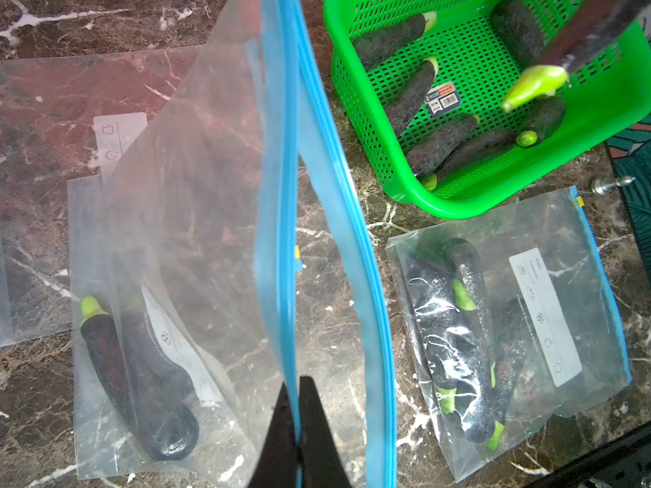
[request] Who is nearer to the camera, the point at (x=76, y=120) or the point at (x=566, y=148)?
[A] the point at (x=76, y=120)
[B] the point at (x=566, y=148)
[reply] A
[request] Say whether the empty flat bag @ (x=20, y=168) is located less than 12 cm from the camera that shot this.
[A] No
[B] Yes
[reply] A
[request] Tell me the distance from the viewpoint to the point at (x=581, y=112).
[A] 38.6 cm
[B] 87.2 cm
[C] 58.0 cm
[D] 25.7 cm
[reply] A
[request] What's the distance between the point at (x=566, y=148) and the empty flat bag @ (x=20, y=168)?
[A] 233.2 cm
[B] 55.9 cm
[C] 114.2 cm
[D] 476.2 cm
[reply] B
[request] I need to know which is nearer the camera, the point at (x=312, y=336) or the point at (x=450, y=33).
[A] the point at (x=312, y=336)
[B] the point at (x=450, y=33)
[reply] A
